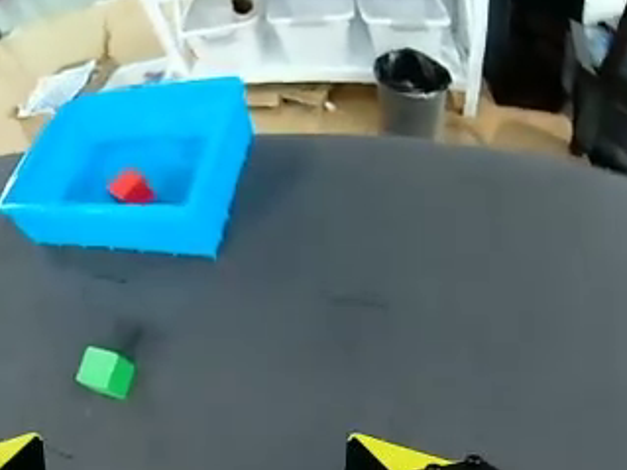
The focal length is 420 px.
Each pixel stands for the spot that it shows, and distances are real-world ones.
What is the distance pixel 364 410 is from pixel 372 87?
1.54 meters

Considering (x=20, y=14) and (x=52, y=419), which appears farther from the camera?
(x=20, y=14)

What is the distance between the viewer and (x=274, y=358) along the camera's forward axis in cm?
28.8

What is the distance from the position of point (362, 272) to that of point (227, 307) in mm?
109

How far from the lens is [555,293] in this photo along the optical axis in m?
0.30

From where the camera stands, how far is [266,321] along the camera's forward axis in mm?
306

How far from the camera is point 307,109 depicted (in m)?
1.57

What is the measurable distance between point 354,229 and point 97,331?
0.23 m

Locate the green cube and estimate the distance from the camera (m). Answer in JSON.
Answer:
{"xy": [107, 372], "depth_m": 0.260}

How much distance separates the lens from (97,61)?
1.53 m

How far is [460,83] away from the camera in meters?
1.42

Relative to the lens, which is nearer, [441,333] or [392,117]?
[441,333]

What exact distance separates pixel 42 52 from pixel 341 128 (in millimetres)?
2404

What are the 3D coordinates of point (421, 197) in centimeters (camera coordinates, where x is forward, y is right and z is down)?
(36.1, 9.7, -3.4)

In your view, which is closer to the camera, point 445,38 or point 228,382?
point 228,382

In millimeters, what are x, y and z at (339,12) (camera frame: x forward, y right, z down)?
(1337, 132, -789)

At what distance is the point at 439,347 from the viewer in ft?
0.93

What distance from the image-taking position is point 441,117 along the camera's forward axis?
1.33m
